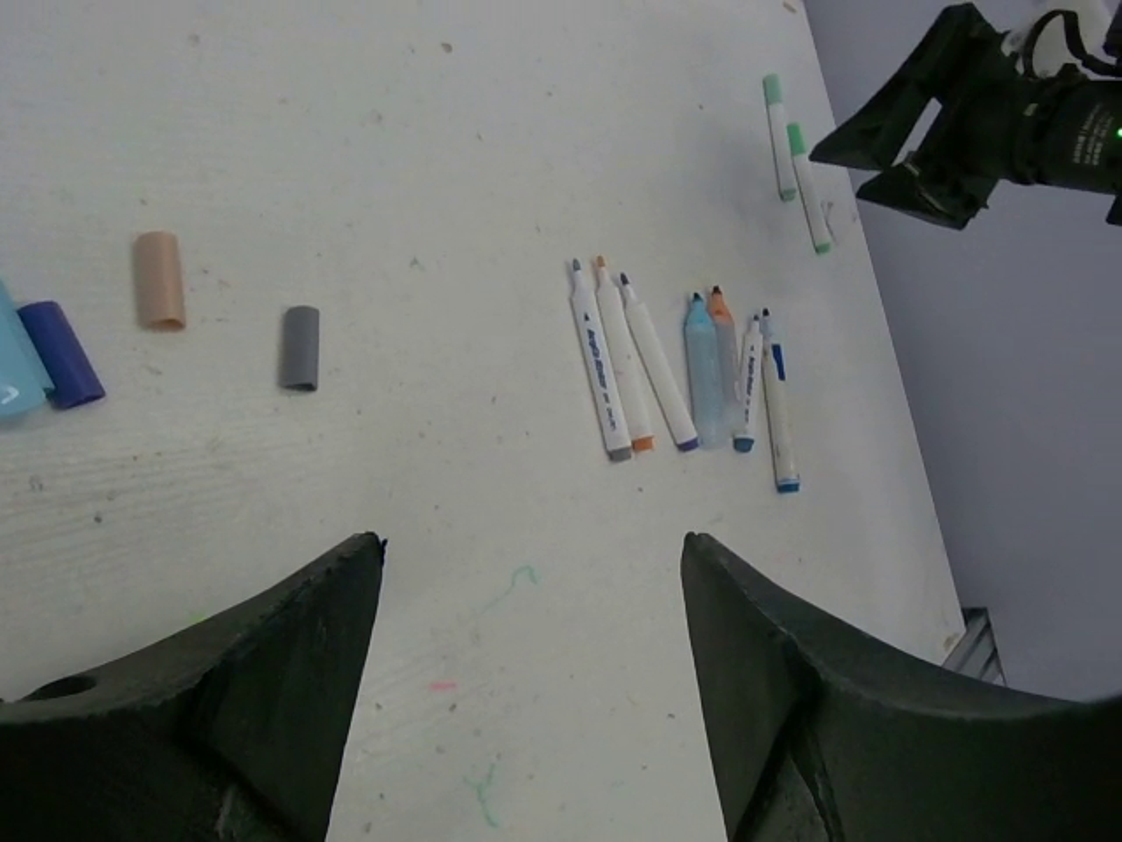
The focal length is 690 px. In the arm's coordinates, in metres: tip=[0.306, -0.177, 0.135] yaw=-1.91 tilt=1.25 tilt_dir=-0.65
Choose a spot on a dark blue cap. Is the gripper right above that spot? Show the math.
Dark blue cap: at (56, 342)
Where the gripper would land: (297, 572)
Offset right in the picture ≈ -0.081 m
Offset up in the picture ≈ 0.059 m
Picture right, in the arm's axes = (cos(yaw), sin(yaw)) = (cos(-1.91), sin(-1.91)) = (-0.333, -0.943)
Picture up, in the arm's axes = (-sin(yaw), cos(yaw)) = (0.943, -0.333)
Move = offset right · picture right + offset up · picture up = -0.081 · (-0.333, -0.943) + 0.059 · (0.943, -0.333) = (0.083, 0.057) m
New position = tip + move = (0.306, -0.177) + (0.083, 0.057) = (0.389, -0.120) m
Distance to move = √(0.083² + 0.057²) = 0.101 m
Lined up (within 0.02 m)? 0.101 ≥ 0.02, so no
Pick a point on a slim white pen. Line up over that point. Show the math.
Slim white pen: at (617, 442)
Where the gripper would land: (297, 572)
Offset right in the picture ≈ 0.160 m
Offset up in the picture ≈ 0.075 m
Picture right, in the arm's axes = (cos(yaw), sin(yaw)) = (cos(-1.91), sin(-1.91)) = (-0.333, -0.943)
Picture up, in the arm's axes = (-sin(yaw), cos(yaw)) = (0.943, -0.333)
Move = offset right · picture right + offset up · picture up = 0.160 · (-0.333, -0.943) + 0.075 · (0.943, -0.333) = (0.017, -0.176) m
New position = tip + move = (0.306, -0.177) + (0.017, -0.176) = (0.323, -0.353) m
Distance to move = √(0.017² + (-0.176)²) = 0.177 m
Lined up to begin with (within 0.02 m)? 0.177 ≥ 0.02, so no
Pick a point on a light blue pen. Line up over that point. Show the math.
Light blue pen: at (703, 351)
Where the gripper would land: (297, 572)
Offset right in the picture ≈ 0.239 m
Offset up in the picture ≈ 0.148 m
Picture right, in the arm's axes = (cos(yaw), sin(yaw)) = (cos(-1.91), sin(-1.91)) = (-0.333, -0.943)
Picture up, in the arm's axes = (-sin(yaw), cos(yaw)) = (0.943, -0.333)
Move = offset right · picture right + offset up · picture up = 0.239 · (-0.333, -0.943) + 0.148 · (0.943, -0.333) = (0.060, -0.275) m
New position = tip + move = (0.306, -0.177) + (0.060, -0.275) = (0.366, -0.452) m
Distance to move = √(0.060² + (-0.275)²) = 0.281 m
Lined up to begin with (within 0.02 m)? 0.281 ≥ 0.02, so no
